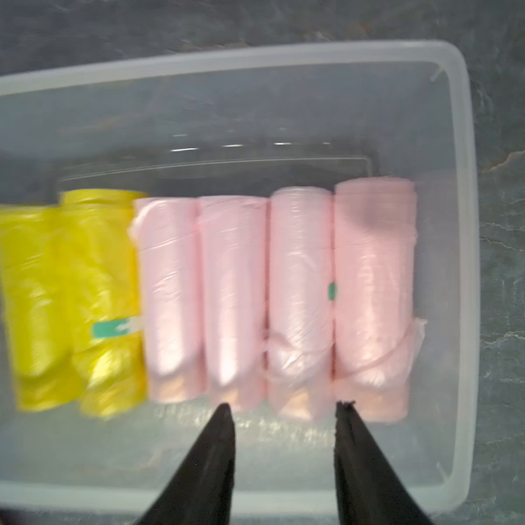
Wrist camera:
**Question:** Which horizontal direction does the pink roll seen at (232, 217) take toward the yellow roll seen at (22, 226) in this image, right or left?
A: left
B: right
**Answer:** A

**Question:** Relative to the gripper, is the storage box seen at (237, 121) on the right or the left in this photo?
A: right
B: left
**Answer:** B

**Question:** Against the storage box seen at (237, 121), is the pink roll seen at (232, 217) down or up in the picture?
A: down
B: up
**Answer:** A

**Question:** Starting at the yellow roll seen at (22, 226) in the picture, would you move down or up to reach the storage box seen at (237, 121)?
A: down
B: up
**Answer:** B

